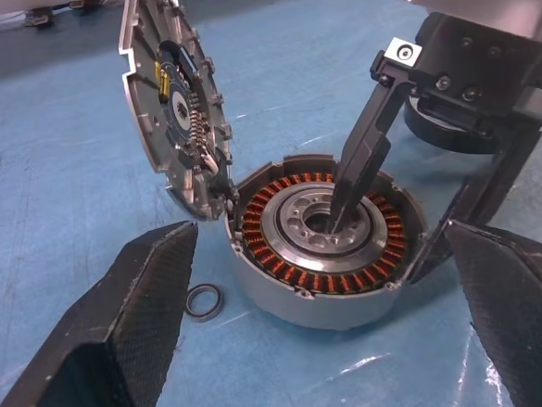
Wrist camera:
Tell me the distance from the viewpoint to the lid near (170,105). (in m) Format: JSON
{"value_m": 0.134}

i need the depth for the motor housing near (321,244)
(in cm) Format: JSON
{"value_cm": 16.8}

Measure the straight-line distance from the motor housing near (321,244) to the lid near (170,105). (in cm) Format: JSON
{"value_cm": 8.9}

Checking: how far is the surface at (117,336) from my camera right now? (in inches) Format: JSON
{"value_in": 2.4}

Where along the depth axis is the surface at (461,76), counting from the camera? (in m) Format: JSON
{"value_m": 0.130}

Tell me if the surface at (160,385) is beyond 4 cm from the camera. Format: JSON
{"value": true}

